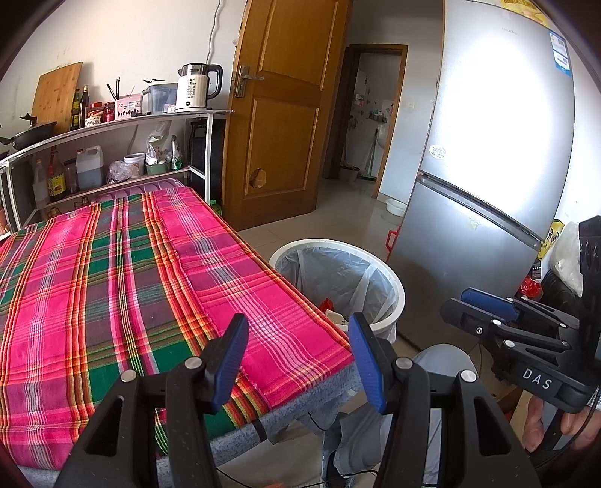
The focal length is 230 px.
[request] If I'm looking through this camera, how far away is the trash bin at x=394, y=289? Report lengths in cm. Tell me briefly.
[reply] 39.1 cm.
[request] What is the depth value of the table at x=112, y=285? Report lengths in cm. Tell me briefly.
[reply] Roughly 22.3 cm.
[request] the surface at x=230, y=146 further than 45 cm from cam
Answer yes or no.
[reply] Yes
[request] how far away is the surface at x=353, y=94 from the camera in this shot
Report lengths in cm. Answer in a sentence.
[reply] Its depth is about 245.4 cm.
